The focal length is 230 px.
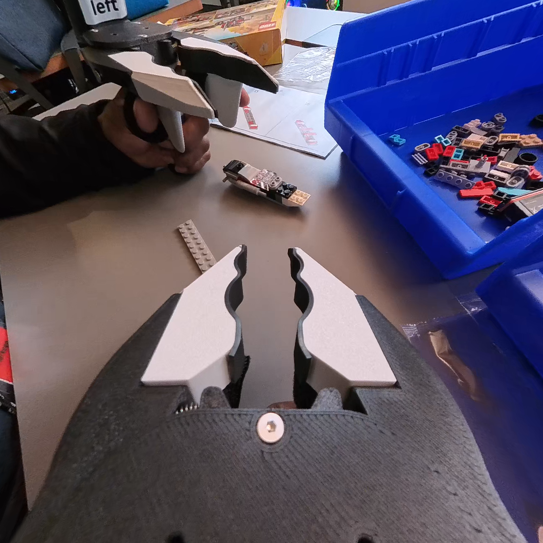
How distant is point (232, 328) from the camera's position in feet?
0.260

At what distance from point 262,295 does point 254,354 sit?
0.153 feet

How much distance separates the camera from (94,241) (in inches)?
10.00

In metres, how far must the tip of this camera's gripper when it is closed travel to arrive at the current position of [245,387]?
0.095

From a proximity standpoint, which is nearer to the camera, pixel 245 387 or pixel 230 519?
pixel 230 519

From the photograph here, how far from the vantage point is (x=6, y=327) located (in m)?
0.212

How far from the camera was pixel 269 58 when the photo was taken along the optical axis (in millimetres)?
410

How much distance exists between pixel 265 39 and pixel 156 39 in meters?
0.293

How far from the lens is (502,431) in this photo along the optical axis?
12.4 cm

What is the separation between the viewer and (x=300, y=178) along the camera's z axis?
25.3 centimetres

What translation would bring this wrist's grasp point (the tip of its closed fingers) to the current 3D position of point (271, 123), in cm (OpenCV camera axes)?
(0.2, -19.1, 16.4)

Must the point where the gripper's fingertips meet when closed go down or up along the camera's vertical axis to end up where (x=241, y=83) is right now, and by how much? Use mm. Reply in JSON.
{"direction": "up", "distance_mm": 149}

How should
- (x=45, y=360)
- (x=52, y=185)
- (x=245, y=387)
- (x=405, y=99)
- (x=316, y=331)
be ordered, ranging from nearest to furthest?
(x=316, y=331) < (x=245, y=387) < (x=45, y=360) < (x=405, y=99) < (x=52, y=185)

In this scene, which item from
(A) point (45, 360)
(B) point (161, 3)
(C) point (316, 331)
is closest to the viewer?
(C) point (316, 331)

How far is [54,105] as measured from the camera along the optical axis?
0.831 metres

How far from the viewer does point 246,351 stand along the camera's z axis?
168mm

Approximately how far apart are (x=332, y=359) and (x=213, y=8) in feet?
13.491

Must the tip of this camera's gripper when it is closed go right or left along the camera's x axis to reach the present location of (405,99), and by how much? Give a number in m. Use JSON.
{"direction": "right", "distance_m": 0.144}

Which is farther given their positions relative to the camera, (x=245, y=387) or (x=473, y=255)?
(x=245, y=387)

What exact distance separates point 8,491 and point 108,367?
0.614ft

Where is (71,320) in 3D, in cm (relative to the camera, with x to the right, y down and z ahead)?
(-18.0, 4.4, 20.5)

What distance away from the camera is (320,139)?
0.281 metres

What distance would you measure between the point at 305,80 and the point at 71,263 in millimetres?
418

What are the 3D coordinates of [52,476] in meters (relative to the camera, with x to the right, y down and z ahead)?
(-0.044, 0.041, 0.046)

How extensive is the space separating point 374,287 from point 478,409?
0.090 m

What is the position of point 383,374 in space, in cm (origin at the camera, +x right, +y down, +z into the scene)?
(3.2, 3.0, 6.6)

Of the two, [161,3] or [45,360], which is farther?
[161,3]
